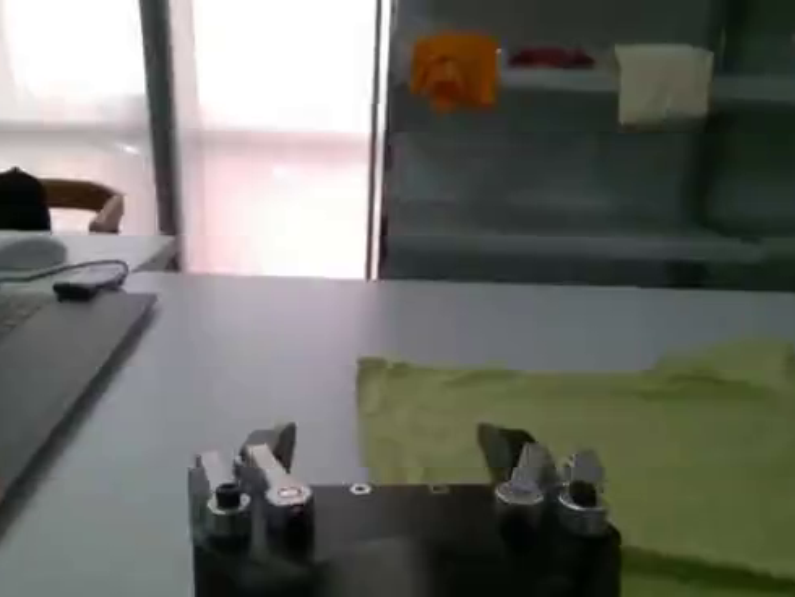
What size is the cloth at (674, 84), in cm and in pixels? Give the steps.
Real size ~ 19.3 cm
Edges: (620, 84), (709, 84)
Size in pixels = 709 - 620 = 89 px
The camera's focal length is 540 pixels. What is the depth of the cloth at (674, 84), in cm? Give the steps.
Distance = focal length * real size / size in pixels = 540 * 19.3 / 89 = 117.1 cm
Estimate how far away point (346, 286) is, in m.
0.678
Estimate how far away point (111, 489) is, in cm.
30.8
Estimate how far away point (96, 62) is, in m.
1.689
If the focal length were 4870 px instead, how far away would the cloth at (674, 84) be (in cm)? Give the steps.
Distance = focal length * real size / size in pixels = 4870 * 19.3 / 89 = 1056.1 cm
